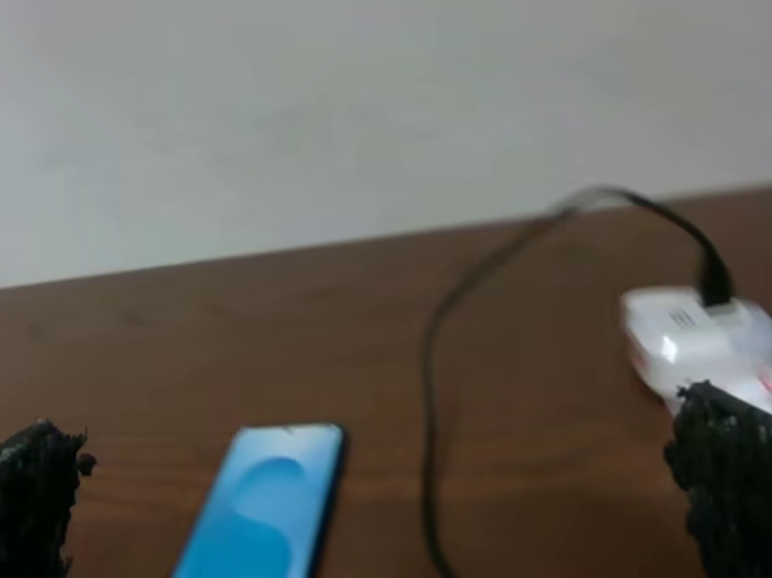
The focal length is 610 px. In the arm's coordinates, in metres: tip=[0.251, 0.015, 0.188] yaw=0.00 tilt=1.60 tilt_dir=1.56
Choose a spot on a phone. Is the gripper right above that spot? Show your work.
Phone: at (266, 510)
Spot straight below the gripper: below the picture
Offset right in the picture ≈ -0.081 m
Offset up in the picture ≈ 0.169 m
Picture right, in the arm's axes = (cos(yaw), sin(yaw)) = (cos(0.00), sin(0.00)) = (1.000, 0.000)
Picture up, in the arm's axes = (-sin(yaw), cos(yaw)) = (0.000, 1.000)
Move = offset right × picture right + offset up × picture up = -0.081 × (1.000, 0.000) + 0.169 × (0.000, 1.000) = (-0.081, 0.169) m
New position = tip + move = (0.251, 0.015) + (-0.081, 0.169) = (0.170, 0.184) m
Distance to move = √((-0.081)² + 0.169²) = 0.187 m
Lined up (within 0.02 m)? 0.187 ≥ 0.02, so no
